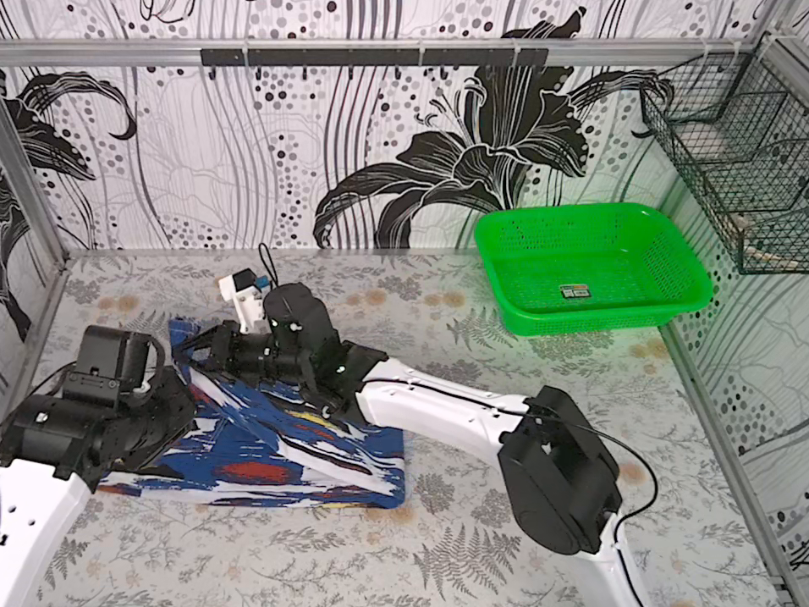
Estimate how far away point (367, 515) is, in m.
0.899
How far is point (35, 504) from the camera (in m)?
0.455
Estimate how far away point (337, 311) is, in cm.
114.9
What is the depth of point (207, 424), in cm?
96.9
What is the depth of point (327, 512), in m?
0.904
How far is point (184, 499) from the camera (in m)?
0.911
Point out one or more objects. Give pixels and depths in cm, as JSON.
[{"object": "green plastic basket", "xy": [546, 273], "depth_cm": 119.4}]
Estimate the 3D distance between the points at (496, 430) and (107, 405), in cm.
34.8
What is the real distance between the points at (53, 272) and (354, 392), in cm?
86.8
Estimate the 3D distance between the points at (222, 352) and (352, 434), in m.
0.285
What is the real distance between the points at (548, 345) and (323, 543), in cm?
52.6
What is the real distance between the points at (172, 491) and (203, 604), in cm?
16.1
